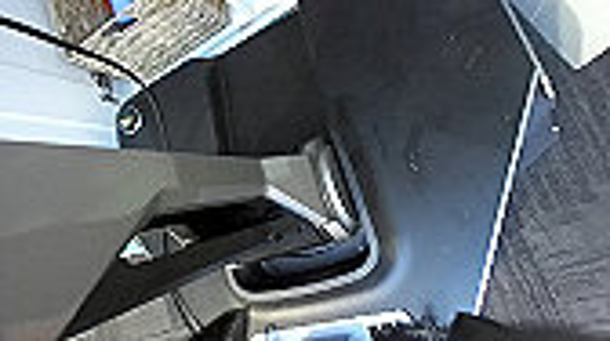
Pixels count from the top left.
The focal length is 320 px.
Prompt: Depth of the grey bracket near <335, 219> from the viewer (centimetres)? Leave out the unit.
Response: 33.6

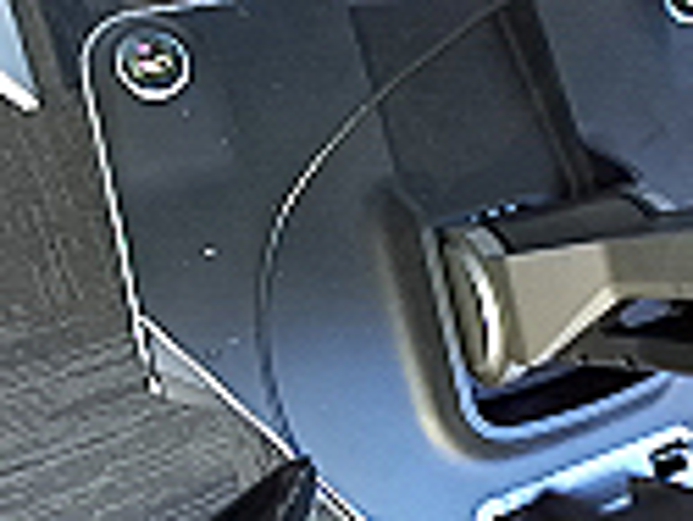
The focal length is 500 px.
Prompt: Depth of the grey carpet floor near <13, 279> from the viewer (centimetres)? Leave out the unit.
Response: 64.5

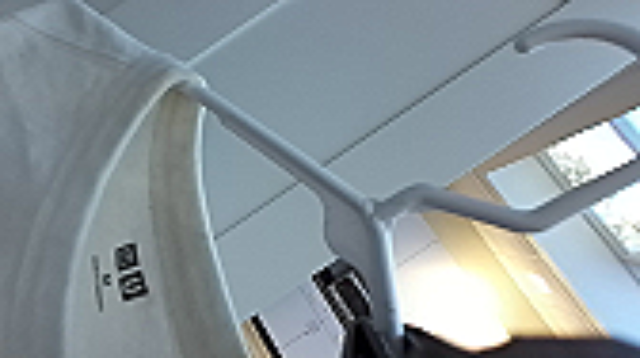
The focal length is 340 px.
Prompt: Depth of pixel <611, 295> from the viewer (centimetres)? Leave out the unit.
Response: 240.0

